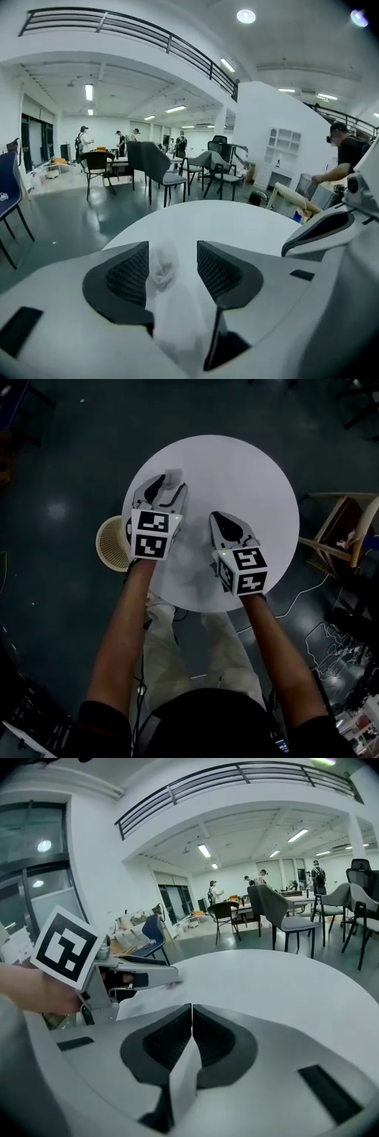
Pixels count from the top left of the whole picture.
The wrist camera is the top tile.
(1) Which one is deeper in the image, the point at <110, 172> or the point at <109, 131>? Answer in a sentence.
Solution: The point at <109, 131> is more distant.
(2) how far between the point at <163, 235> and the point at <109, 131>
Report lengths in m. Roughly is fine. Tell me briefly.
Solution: Around 6.8 metres, point to point.
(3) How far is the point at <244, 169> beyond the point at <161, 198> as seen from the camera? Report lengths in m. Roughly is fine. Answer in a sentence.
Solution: The point at <244, 169> is 1.3 metres farther back.
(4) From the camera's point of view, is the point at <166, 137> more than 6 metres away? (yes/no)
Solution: no
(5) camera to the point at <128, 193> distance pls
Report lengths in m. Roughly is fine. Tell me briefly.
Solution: Roughly 1.7 metres from the viewpoint.
